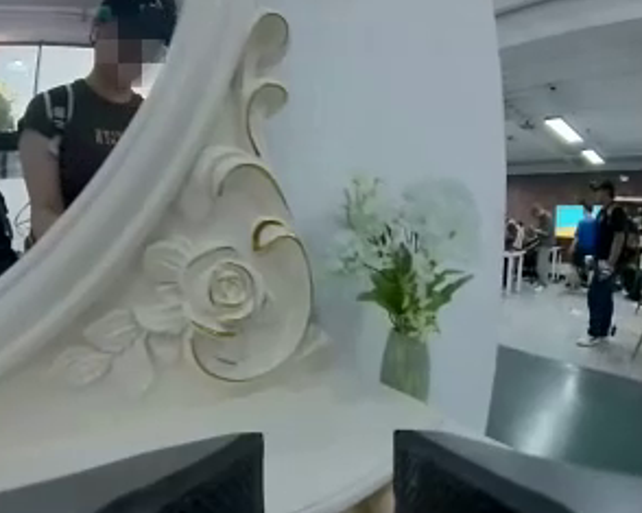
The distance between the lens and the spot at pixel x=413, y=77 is 16.9 inches.
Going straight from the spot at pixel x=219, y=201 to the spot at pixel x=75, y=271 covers 4.4 inches.
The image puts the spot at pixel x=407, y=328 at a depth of 12.0 inches.
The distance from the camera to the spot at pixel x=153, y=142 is 7.8 inches.
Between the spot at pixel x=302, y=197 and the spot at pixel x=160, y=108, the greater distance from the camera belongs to the spot at pixel x=302, y=197.
